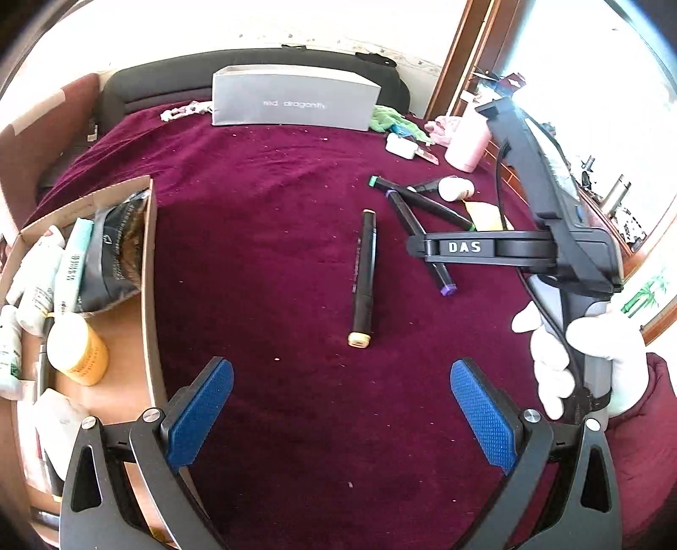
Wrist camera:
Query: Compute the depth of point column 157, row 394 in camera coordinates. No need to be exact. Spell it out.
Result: ten centimetres
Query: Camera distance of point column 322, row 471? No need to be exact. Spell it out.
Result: twelve centimetres
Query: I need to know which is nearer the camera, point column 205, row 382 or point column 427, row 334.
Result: point column 205, row 382
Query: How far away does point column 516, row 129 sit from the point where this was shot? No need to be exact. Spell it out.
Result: ten centimetres
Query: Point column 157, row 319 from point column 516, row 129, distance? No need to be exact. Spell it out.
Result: twenty-six centimetres
